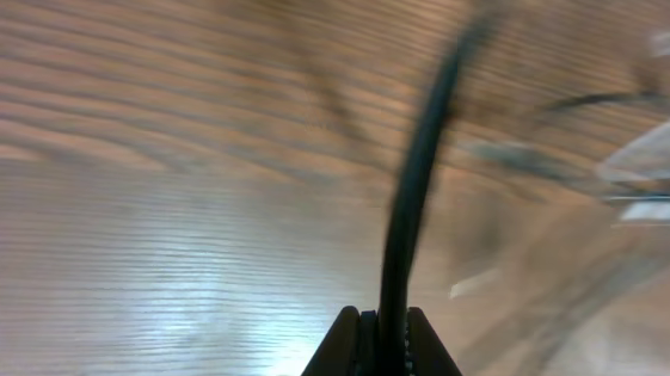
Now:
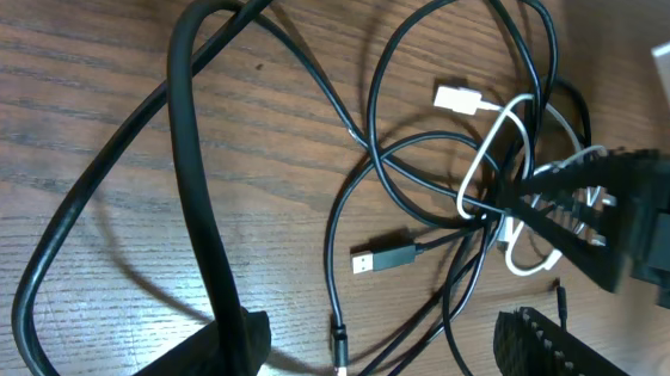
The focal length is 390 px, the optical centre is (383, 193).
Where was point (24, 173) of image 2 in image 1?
[246, 153]
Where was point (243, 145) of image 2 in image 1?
[374, 139]
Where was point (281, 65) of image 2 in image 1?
[401, 83]
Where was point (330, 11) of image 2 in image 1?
[435, 45]
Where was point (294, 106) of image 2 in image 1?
[409, 112]
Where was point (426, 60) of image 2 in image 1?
[506, 78]
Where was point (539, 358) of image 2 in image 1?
on the gripper
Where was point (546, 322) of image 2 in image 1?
on the gripper
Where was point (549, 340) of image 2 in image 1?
on the gripper
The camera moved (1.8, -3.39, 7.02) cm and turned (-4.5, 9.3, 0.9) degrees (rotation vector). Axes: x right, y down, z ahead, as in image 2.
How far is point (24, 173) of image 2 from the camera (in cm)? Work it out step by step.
Same point in image 1: (246, 153)
Lens distortion: small
Without the rotation = (246, 153) rotated by (4.5, -9.3, -0.9) degrees = (167, 120)
Disparity in x = 167 − 24 = 143 px
Pixels from centre = 167 − 383 = -216 px
Depth = (focal length × move right − pixels from centre × move ahead) ÷ disparity = (390 × 1.8 − (-216) × 7.02) ÷ 143 = (702 − (-1516.32)) ÷ 143 = 2218.32 ÷ 143 = 15.5 cm
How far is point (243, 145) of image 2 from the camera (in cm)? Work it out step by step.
Same point in image 1: (374, 139)
Lens distortion: small
Without the rotation = (374, 139) rotated by (4.5, -9.3, -0.9) degrees = (308, 107)
Disparity in x = 308 − 243 = 65 px
Pixels from centre = 308 − 383 = -75 px
Depth = (focal length × move right − pixels from centre × move ahead) ÷ disparity = (390 × 1.8 − (-75) × 7.02) ÷ 65 = (702 − (-526.5)) ÷ 65 = 1228.5 ÷ 65 = 18.9 cm
